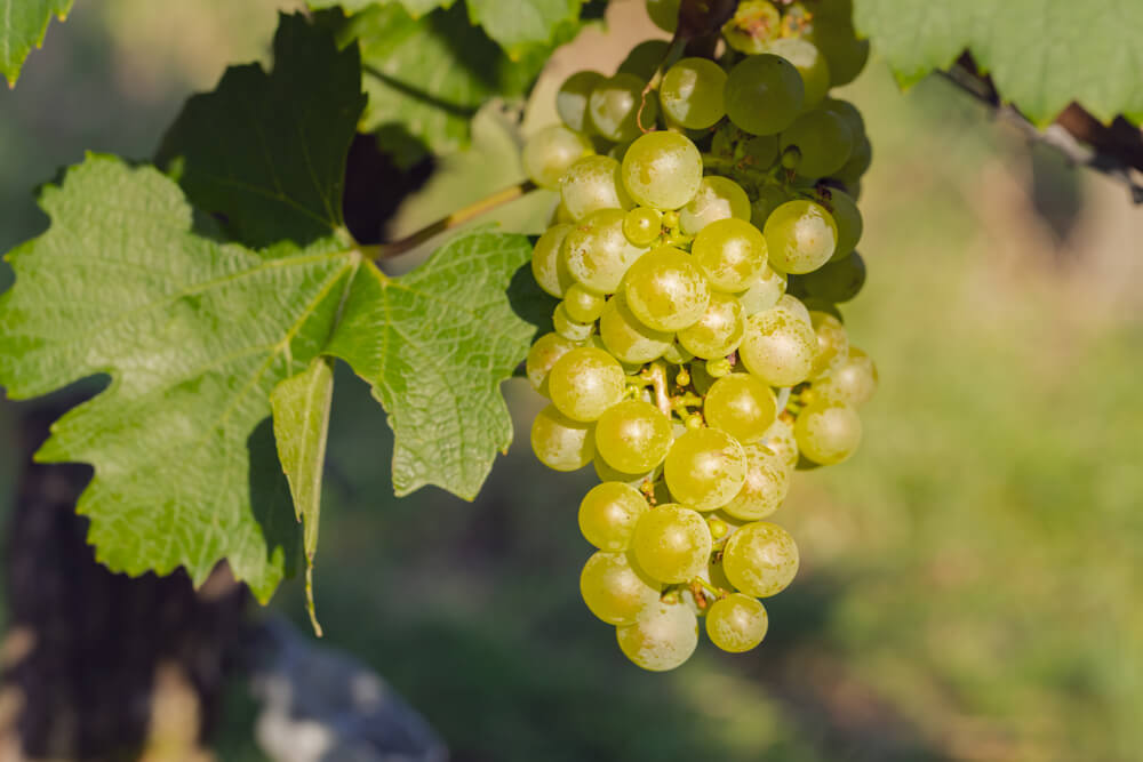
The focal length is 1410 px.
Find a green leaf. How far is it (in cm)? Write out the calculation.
Position in the image: (304, 449)
Endpoints: (311, 362), (318, 634)
Size in pixels = sqrt((318 - 311)^2 + (634 - 362)^2) = 272 px
True size ≈ 5.0 cm
Depth = focal length * true size / size in pixels = 1410 * 5.0 / 272 = 25.9 cm
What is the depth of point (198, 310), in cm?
29.1
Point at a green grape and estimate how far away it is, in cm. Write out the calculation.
Position in the image: (599, 251)
Endpoints: (596, 293), (605, 209)
Size in pixels = sqrt((605 - 596)^2 + (293 - 209)^2) = 84 px
True size ≈ 1.4 cm
Depth = focal length * true size / size in pixels = 1410 * 1.4 / 84 = 23.5 cm
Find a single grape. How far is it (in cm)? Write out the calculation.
Position in the image: (666, 289)
Endpoints: (633, 264), (700, 317)
Size in pixels = sqrt((700 - 633)^2 + (317 - 264)^2) = 85 px
True size ≈ 1.4 cm
Depth = focal length * true size / size in pixels = 1410 * 1.4 / 85 = 23.2 cm
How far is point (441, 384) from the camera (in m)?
0.269
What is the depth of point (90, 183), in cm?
28.8
